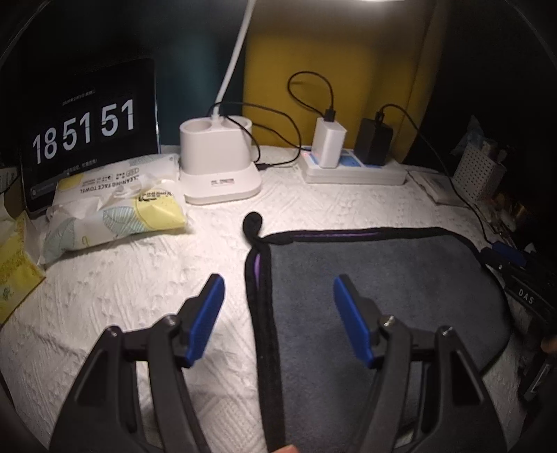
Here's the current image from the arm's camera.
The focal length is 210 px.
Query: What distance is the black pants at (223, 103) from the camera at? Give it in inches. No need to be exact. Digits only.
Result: Not in view.
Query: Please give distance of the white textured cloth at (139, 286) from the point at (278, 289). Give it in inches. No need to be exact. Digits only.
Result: 5
